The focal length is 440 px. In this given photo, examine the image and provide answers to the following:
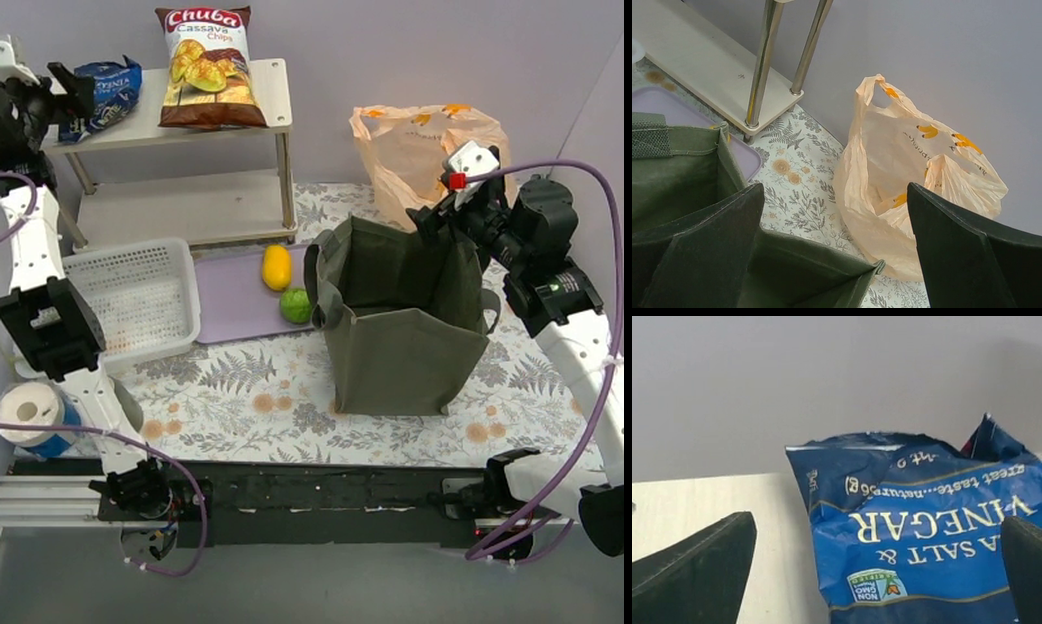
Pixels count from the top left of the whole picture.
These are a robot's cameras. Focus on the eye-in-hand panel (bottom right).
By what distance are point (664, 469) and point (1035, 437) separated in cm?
28.9

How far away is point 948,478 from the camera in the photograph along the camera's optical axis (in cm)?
22.0

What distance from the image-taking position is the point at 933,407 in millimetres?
316

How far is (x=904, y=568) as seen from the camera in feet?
0.585

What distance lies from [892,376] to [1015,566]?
0.627 ft

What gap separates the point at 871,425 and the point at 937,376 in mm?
58

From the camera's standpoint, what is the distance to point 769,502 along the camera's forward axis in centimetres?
23.7

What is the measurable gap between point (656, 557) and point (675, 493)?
0.140 m

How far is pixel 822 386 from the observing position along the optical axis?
0.971 feet

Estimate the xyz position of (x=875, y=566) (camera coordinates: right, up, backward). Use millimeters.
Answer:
(16, -39, -178)

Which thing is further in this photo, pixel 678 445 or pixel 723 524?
pixel 678 445

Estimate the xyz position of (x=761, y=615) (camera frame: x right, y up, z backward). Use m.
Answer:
(-0.031, -0.061, -0.187)

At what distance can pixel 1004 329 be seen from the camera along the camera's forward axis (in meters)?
0.285

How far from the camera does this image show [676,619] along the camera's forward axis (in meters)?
0.099

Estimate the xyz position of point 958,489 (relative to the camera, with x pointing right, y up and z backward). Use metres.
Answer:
(0.060, -0.010, -0.214)

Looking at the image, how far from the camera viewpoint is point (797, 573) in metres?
0.204

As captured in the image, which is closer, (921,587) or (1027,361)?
(921,587)

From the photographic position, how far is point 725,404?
29.7 cm

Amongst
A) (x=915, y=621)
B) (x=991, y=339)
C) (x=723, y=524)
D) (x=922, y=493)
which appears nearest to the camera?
(x=723, y=524)

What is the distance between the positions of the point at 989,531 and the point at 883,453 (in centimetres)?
6.8

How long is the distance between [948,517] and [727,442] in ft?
0.574

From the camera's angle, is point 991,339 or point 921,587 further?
point 991,339

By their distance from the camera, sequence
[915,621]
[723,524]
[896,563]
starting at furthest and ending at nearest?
[896,563] > [915,621] > [723,524]
